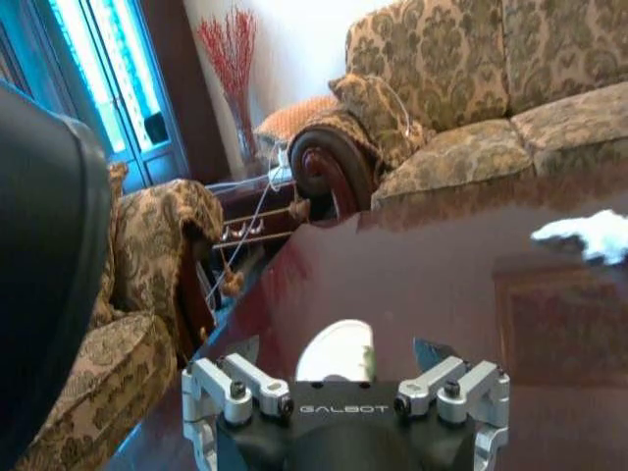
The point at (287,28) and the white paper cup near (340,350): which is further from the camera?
The point at (287,28) sits farther back.
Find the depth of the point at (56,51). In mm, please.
Around 2410 mm.
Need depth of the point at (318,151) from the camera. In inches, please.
Depth: 49.3 in.
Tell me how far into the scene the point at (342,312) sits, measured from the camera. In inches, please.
Its depth is about 18.7 in.
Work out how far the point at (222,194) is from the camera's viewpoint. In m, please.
Estimated at 1.736 m.
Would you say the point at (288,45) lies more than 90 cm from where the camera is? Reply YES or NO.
YES
